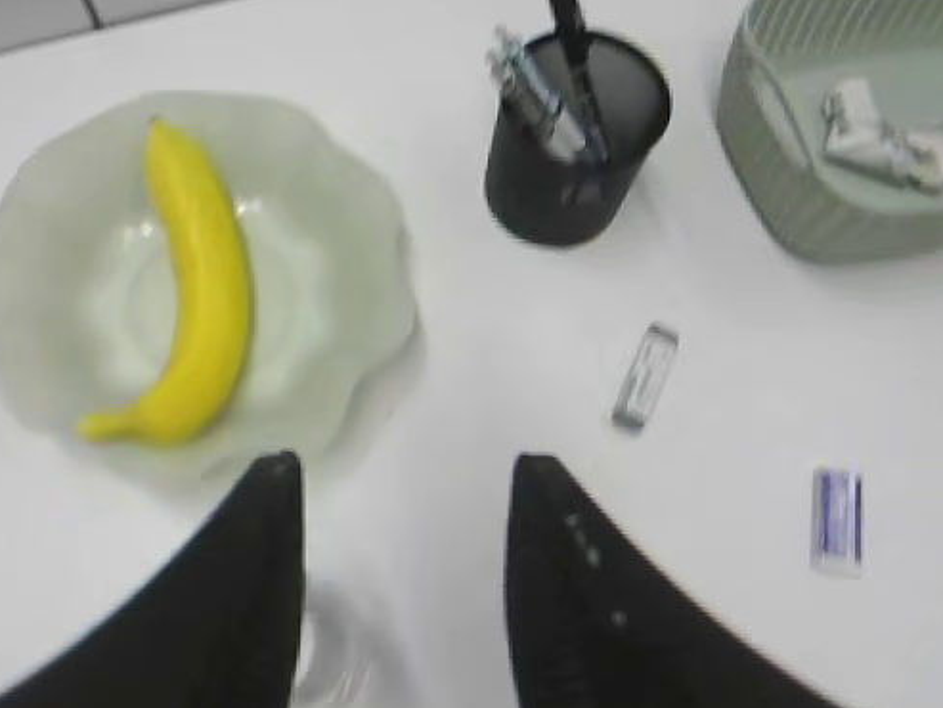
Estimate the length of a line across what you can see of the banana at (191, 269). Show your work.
Real span ≈ 14.6 cm
Edge pixels: (149, 443), (215, 170)
Span in the image = √((215 − 149)² + (443 − 170)²) = 281 px
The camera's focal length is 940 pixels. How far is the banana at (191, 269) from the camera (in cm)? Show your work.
Distance from the camera = focal length × real span ÷ span in the image = 940 × 14.6 ÷ 281 = 48.8 cm
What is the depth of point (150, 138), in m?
0.499
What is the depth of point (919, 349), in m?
0.502
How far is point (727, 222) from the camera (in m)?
0.528
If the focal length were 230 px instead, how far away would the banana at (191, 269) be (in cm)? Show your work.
Distance from the camera = focal length × real span ÷ span in the image = 230 × 14.6 ÷ 281 = 12.0 cm
